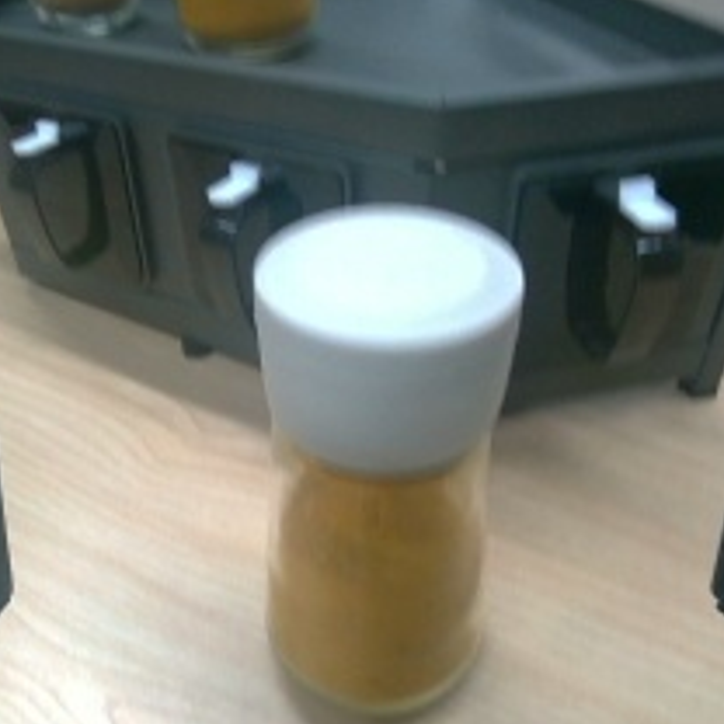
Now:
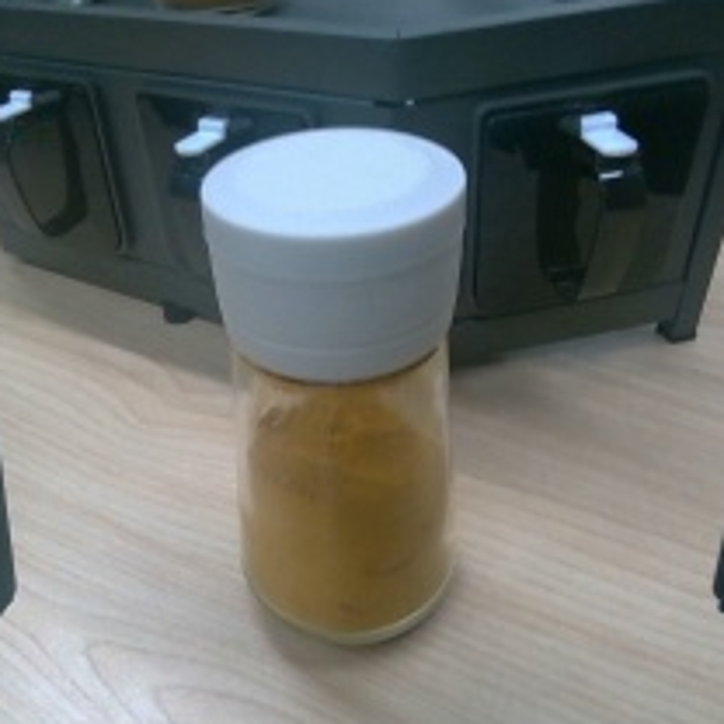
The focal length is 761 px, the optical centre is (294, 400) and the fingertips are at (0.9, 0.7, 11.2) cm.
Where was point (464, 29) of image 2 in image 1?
[510, 99]
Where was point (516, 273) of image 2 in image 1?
[545, 328]
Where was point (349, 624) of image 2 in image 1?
[376, 697]
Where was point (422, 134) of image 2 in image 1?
[467, 213]
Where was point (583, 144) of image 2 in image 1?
[621, 215]
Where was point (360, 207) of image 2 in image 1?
[420, 310]
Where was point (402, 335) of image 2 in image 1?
[450, 432]
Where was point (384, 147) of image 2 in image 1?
[439, 239]
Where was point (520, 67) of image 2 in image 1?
[561, 133]
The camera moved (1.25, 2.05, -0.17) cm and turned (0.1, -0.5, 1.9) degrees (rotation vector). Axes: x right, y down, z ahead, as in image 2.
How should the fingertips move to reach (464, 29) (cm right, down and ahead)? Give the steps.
Match in image 1: (510, 99)
Lens distortion: small
Without the rotation = (510, 99) rotated by (-0.1, 0.5, -1.9) degrees = (507, 93)
Shift in y = 93 - 29 = 64 px
Pixels from centre = 93 - 400 = -307 px
Depth = (focal length · move down - pixels from centre · move ahead) / shift = (761 · 2.05 - (-307) · (-0.17)) / 64 = (1560.05 - 52.19) / 64 = 1507.86 / 64 = 23.6 cm
Right of the camera = (x - centre x) · depth / focal length = (464 - 294) · 23.6 / 761 = 5.3 cm
Down from the camera = (y - centre y) · depth / focal length = (29 - 400) · 23.6 / 761 = -11.5 cm
Offset = (right, down, depth) - fingertips = (5.3, -11.5, 23.6) - (0.9, 0.7, 11.2) = (4.4, -12.2, 12.4) cm
Between the fingers? no
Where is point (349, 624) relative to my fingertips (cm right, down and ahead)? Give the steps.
Match in image 1: (376, 697)
Lens distortion: small
Without the rotation = (376, 697) rotated by (-0.1, 0.5, -1.9) degrees = (393, 696)
Shift in y = 696 - 624 = 72 px
Pixels from centre = 696 - 400 = 296 px
Depth = (focal length · move down - pixels from centre · move ahead) / shift = (761 · 2.05 - 296 · (-0.17)) / 72 = (1560.05 - (-50.32)) / 72 = 1610.37 / 72 = 22.4 cm
Right of the camera = (x - centre x) · depth / focal length = (349 - 294) · 22.4 / 761 = 1.6 cm
Down from the camera = (y - centre y) · depth / focal length = (624 - 400) · 22.4 / 761 = 6.6 cm
Offset = (right, down, depth) - fingertips = (1.6, 6.6, 22.4) - (0.9, 0.7, 11.2) = (0.7, 5.9, 11.2) cm
Between the fingers? no
